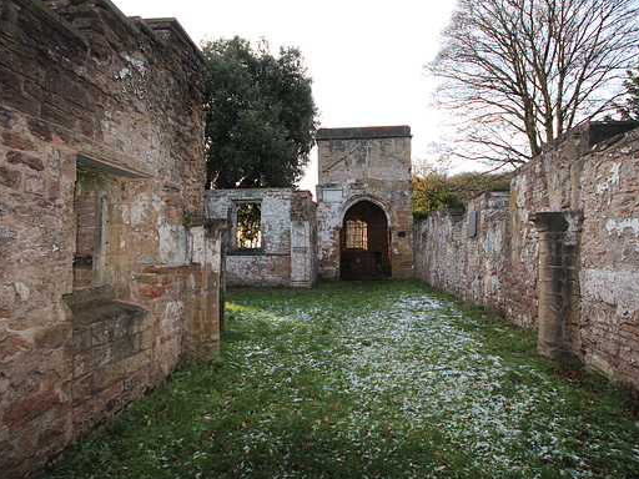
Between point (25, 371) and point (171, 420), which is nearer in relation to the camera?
point (25, 371)

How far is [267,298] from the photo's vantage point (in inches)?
477

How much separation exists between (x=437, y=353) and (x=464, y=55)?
1324 cm

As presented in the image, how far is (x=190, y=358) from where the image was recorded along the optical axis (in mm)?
5080

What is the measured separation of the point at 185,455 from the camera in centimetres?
305

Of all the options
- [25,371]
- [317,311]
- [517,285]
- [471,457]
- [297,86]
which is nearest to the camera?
[25,371]

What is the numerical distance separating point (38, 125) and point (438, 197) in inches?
745

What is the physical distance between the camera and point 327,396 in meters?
4.25

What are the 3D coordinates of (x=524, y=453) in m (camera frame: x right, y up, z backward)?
(1.61, -1.68, -3.05)

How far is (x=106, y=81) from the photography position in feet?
11.2

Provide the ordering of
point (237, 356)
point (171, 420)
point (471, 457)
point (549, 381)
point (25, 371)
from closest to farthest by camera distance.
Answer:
point (25, 371) < point (471, 457) < point (171, 420) < point (549, 381) < point (237, 356)

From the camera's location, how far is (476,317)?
26.7 ft

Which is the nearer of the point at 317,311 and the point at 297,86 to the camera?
the point at 317,311

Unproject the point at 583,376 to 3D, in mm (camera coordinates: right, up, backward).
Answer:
(3069, -1590, -4537)

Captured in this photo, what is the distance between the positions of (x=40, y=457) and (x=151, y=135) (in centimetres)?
309

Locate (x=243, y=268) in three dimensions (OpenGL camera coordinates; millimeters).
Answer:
(-3090, -1190, -15564)

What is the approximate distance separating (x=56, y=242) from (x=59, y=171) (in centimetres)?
54

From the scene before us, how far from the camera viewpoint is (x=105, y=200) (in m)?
4.26

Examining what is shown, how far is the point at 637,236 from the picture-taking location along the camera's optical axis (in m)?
3.84

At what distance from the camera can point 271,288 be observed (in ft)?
48.8

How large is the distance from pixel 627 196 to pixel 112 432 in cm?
545

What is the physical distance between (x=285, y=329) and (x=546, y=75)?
1319 centimetres

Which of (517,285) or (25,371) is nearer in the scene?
(25,371)
